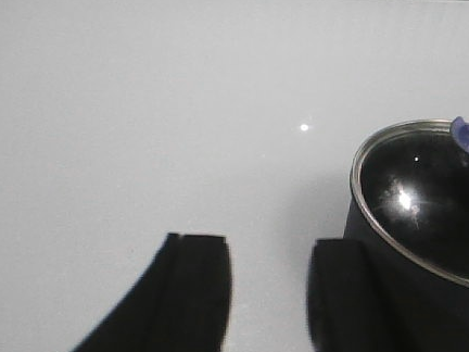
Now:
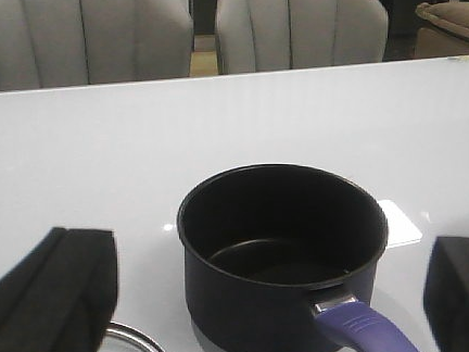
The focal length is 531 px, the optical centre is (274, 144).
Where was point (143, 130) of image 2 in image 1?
[316, 50]
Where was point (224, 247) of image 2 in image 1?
hidden
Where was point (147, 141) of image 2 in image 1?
[318, 63]
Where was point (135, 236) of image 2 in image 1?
[296, 167]
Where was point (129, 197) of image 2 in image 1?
[295, 122]
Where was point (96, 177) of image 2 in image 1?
[264, 94]
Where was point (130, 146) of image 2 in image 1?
[301, 65]
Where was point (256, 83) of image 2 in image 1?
[445, 12]
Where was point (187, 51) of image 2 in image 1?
out of view
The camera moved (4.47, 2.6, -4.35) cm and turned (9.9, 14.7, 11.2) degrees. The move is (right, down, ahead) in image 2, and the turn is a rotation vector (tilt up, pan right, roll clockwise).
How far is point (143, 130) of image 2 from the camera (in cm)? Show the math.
Match in image 1: (316, 50)
Lens distortion: small
Without the rotation = (316, 50) rotated by (-9.9, -14.7, -11.2) degrees = (169, 149)
Shift in x = 169 - 143 = 26 px
Pixels from centre = 169 - 274 = -105 px
Depth = (focal length * move right - pixels from centre * move ahead) / shift = (531 * 4.47 - (-105) * (-4.35)) / 26 = (2373.57 - 456.75) / 26 = 1916.82 / 26 = 73.7 cm
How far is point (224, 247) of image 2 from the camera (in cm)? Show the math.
Match in image 1: hidden, so can't triangulate
Estimated depth ~ 51.2 cm
